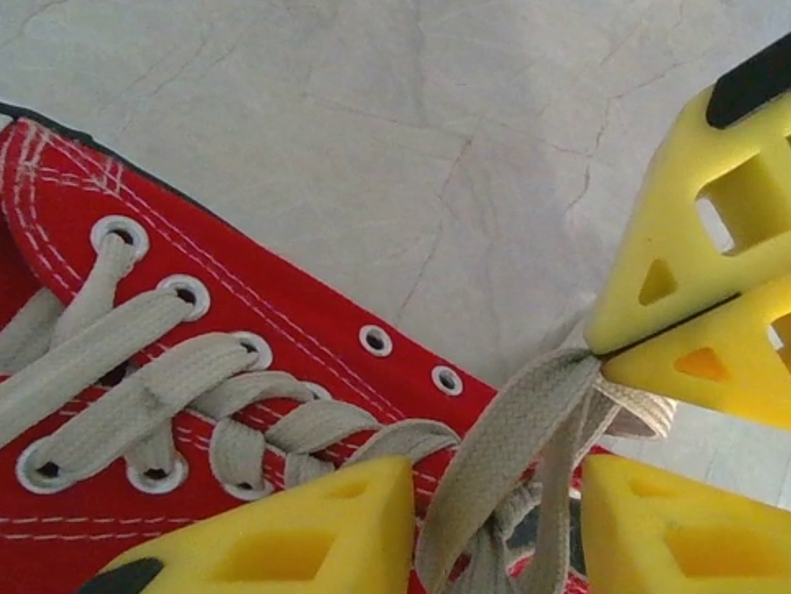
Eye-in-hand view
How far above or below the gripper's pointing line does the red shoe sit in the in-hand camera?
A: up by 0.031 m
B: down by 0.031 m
A: up by 0.031 m
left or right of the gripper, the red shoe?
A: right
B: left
B: left
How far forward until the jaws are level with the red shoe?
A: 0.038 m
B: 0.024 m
A: 0.038 m
